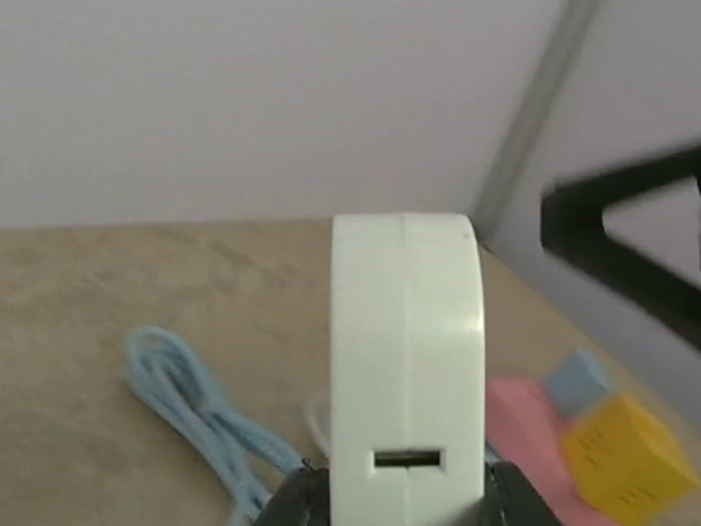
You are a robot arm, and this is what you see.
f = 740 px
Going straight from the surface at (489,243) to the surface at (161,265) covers 47 centimeters.
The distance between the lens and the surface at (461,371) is 8 centimeters.
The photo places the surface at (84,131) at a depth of 61 centimeters.
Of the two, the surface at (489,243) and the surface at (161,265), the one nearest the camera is the surface at (161,265).
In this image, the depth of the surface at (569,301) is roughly 88 centimeters.
